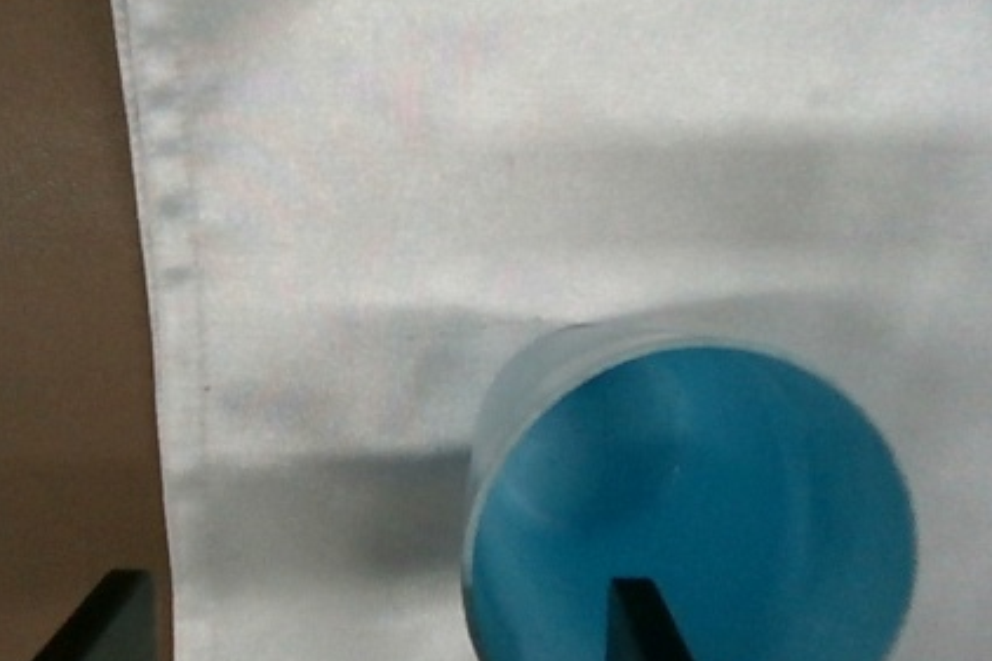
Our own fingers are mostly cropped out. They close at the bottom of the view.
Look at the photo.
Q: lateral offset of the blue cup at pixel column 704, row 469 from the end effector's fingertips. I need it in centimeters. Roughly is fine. Right 7 cm.
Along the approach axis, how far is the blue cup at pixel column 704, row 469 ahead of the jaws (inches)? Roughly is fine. About 2 in.
